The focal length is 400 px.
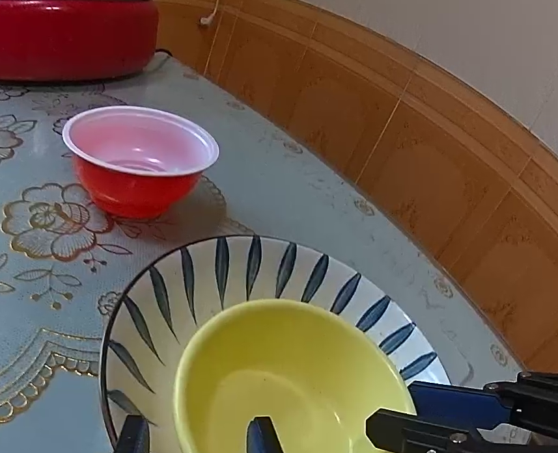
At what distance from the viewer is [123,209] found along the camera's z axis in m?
0.271

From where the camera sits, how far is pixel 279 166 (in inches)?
18.02

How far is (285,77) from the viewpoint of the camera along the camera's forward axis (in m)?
1.396

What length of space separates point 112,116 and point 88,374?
0.720 ft

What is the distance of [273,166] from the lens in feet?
1.487

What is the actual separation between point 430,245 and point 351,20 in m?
0.739

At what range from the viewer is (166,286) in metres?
0.183

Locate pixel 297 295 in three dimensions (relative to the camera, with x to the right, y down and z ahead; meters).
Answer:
(0.012, 0.041, 0.238)

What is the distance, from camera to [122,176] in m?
0.241

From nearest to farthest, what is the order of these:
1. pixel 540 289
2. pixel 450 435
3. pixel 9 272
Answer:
pixel 450 435 → pixel 9 272 → pixel 540 289

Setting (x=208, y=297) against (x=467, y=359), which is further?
(x=467, y=359)

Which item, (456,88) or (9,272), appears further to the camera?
(456,88)

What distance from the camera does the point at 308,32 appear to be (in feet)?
4.228

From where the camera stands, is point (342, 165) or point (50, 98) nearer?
point (50, 98)

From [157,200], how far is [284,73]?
4.123 feet

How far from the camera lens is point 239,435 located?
0.169 m

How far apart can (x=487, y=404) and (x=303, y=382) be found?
0.327ft

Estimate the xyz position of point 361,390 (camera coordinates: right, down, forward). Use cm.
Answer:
(4.6, 8.2, 19.3)

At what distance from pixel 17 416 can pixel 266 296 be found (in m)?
0.153

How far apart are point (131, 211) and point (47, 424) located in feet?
0.539

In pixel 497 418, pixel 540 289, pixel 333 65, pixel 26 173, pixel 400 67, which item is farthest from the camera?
pixel 333 65

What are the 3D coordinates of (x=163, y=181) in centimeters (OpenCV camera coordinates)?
(-7.4, -3.1, 25.4)

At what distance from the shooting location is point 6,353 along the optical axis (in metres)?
0.166
